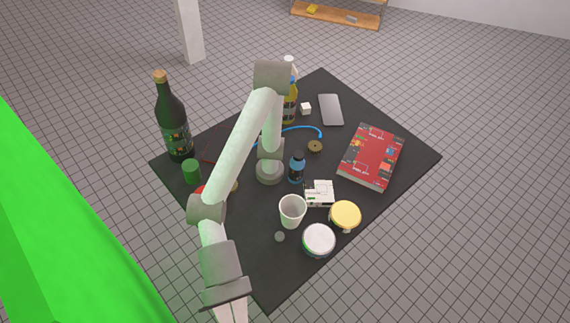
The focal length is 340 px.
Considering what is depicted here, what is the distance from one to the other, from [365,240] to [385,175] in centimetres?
72.0

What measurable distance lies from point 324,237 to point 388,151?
14.32 inches

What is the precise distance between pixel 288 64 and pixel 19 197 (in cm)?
44.6

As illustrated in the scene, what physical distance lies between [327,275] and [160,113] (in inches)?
40.97

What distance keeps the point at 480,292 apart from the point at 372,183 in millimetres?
971

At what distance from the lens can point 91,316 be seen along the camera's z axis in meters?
0.283

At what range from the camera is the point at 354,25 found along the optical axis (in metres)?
2.680

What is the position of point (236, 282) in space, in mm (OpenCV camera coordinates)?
(-88, 220, 621)

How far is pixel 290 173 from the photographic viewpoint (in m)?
0.960

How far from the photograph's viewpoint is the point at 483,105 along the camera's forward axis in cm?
224.2

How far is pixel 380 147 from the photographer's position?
3.457 feet

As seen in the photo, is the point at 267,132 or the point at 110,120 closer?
the point at 267,132

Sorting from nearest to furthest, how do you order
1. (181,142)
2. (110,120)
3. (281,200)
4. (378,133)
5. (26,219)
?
(26,219) → (281,200) → (181,142) → (378,133) → (110,120)

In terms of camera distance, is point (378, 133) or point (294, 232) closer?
point (294, 232)

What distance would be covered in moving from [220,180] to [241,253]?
286 millimetres

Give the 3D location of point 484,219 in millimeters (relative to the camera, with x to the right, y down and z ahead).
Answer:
(1018, 293, 1735)

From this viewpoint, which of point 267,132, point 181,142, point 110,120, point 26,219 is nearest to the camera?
point 26,219

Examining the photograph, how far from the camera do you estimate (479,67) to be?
2.486 metres

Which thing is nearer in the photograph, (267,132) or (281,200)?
(267,132)

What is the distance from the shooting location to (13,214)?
0.256 m

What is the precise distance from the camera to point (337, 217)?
891mm

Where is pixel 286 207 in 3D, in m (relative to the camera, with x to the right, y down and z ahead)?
(0.004, 0.122, 0.902)

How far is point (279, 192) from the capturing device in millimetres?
965
